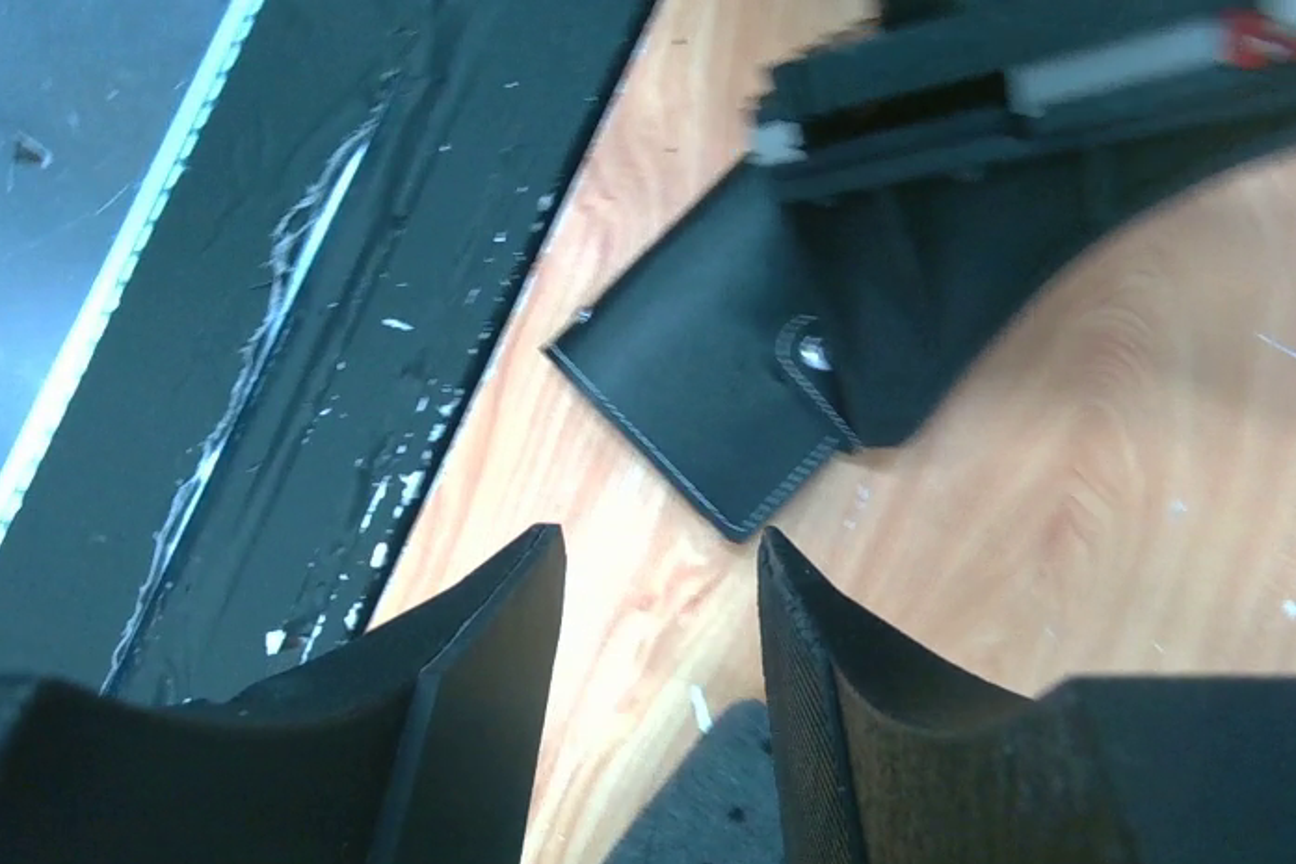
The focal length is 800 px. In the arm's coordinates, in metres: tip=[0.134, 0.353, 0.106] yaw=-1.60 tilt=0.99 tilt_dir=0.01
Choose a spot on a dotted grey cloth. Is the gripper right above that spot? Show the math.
Dotted grey cloth: pixel (700, 844)
Spot straight below the gripper: (684, 543)
Gap right in the image: about 0.005 m
Gap up in the image: about -0.081 m
Image right, in the arm's axes = (cos(yaw), sin(yaw)) = (cos(-1.60), sin(-1.60)) = (-0.029, -1.000)
Image up, in the arm's axes = (-sin(yaw), cos(yaw)) = (1.000, -0.029)
Move = gap right * image right + gap up * image up = 0.005 * (-0.029, -1.000) + (-0.081) * (1.000, -0.029) = (-0.081, -0.003) m
Goal = tip + move = (0.134, 0.353) + (-0.081, -0.003) = (0.053, 0.350) m
Length of the move = sqrt((-0.081)^2 + (-0.003)^2) = 0.081 m
Lined up (within 0.02 m)? 0.081 >= 0.02, so no
